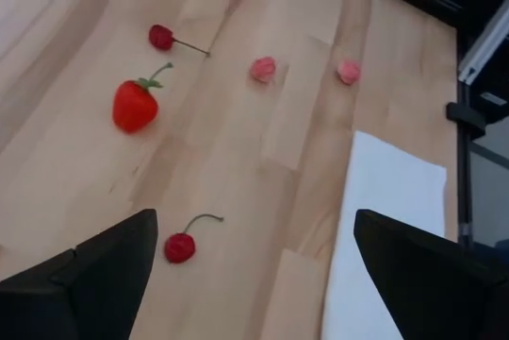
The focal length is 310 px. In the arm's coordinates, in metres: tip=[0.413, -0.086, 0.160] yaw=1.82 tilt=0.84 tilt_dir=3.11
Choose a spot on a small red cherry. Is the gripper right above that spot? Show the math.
Small red cherry: at (180, 245)
Where the gripper would land: (184, 277)
Gap right in the picture: about -0.006 m
Gap up in the picture: about 0.023 m
Picture right, in the arm's axes = (cos(yaw), sin(yaw)) = (cos(1.82), sin(1.82)) = (-0.247, 0.969)
Picture up, in the arm's axes = (-sin(yaw), cos(yaw)) = (-0.969, -0.247)
Move = gap right * picture right + gap up * picture up = -0.006 * (-0.247, 0.969) + 0.023 * (-0.969, -0.247) = (-0.021, -0.011) m
Target = tip + move = (0.413, -0.086) + (-0.021, -0.011) = (0.392, -0.097) m
Length of the move = sqrt((-0.021)^2 + (-0.011)^2) = 0.024 m
Lined up (within 0.02 m)? 0.024 >= 0.02, so no
